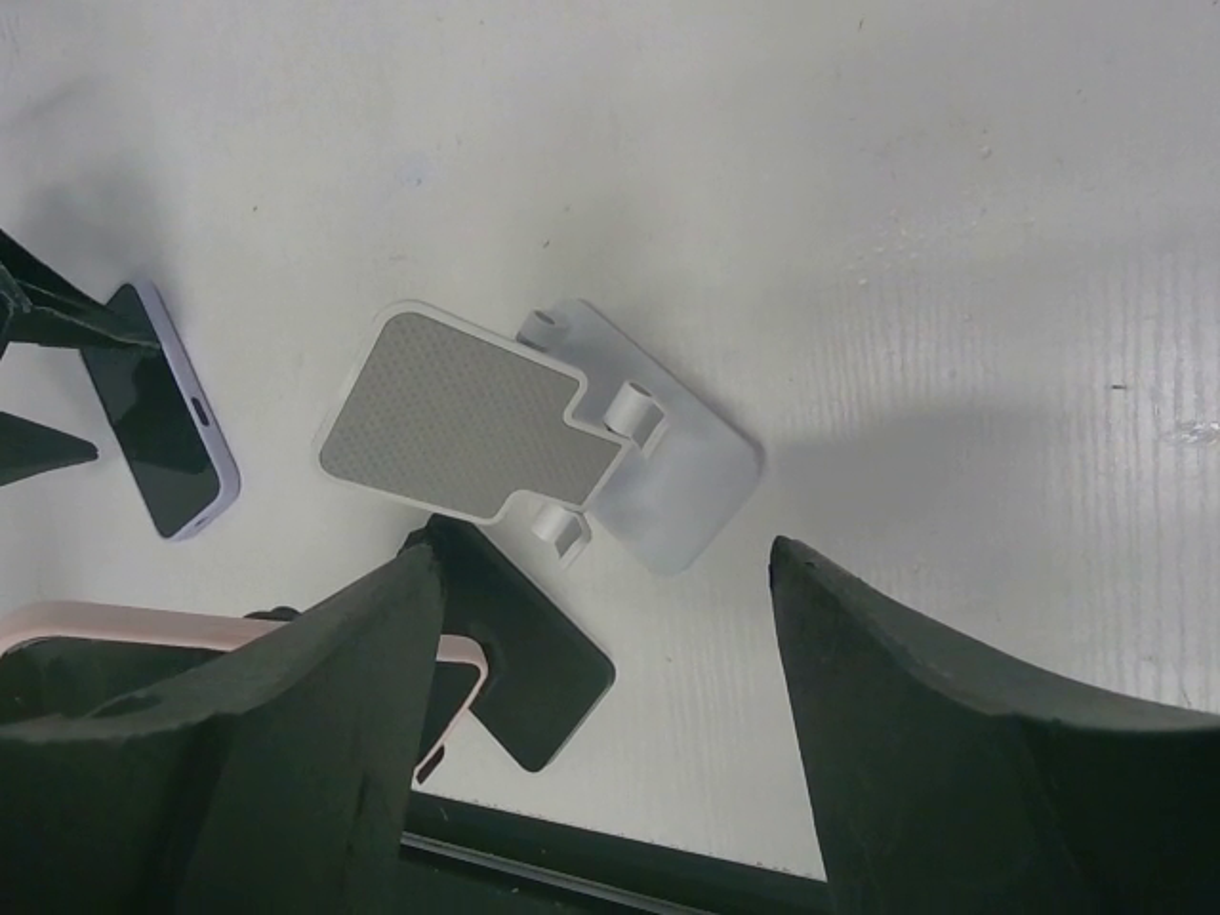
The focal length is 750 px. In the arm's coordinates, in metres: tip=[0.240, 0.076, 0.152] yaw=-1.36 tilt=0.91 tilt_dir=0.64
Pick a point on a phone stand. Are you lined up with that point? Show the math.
Phone stand: pixel (460, 418)
Going straight down, the gripper lands at: (792, 486)
Error right in the picture: about -0.075 m
Error up in the picture: about 0.026 m
Picture right, in the arm's axes = (cos(yaw), sin(yaw)) = (cos(-1.36), sin(-1.36)) = (0.209, -0.978)
Picture up, in the arm's axes = (-sin(yaw), cos(yaw)) = (0.978, 0.209)
Move = error right * picture right + error up * picture up = -0.075 * (0.209, -0.978) + 0.026 * (0.978, 0.209) = (0.010, 0.079) m
Goal = tip + move = (0.240, 0.076) + (0.010, 0.079) = (0.250, 0.155) m
Distance to move = sqrt(0.010^2 + 0.079^2) = 0.080 m
Lined up (within 0.02 m)? 0.080 >= 0.02, so no
